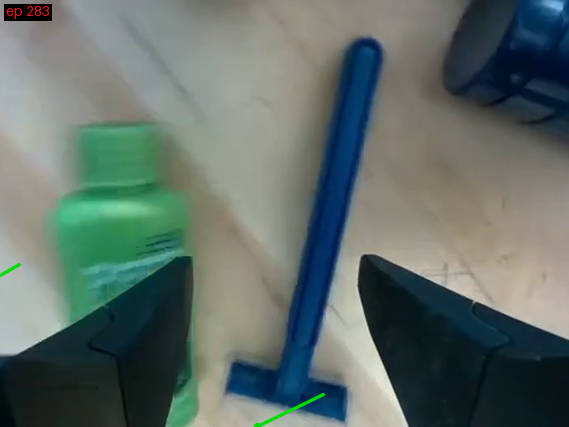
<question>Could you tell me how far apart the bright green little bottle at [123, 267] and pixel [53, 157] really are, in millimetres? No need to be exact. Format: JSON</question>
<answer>{"estimate_mm": 50}</answer>
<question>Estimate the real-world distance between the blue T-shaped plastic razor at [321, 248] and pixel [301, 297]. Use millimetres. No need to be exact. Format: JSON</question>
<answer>{"estimate_mm": 17}</answer>
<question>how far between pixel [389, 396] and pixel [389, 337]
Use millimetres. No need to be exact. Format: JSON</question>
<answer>{"estimate_mm": 46}</answer>
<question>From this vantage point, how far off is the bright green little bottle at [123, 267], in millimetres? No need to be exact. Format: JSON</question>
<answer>{"estimate_mm": 97}</answer>
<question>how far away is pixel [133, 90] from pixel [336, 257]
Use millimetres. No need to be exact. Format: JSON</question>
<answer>{"estimate_mm": 77}</answer>
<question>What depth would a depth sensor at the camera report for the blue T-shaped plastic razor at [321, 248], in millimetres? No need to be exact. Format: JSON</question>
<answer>{"estimate_mm": 113}</answer>
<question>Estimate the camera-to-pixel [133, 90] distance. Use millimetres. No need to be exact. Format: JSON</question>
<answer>{"estimate_mm": 110}</answer>
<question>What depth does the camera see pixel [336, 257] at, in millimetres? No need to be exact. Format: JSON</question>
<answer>{"estimate_mm": 116}</answer>
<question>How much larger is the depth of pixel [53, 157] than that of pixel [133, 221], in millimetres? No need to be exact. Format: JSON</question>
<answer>{"estimate_mm": 21}</answer>
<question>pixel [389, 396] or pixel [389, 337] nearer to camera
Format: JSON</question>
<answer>{"estimate": "pixel [389, 337]"}</answer>
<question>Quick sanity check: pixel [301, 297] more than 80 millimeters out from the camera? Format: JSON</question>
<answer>{"estimate": true}</answer>
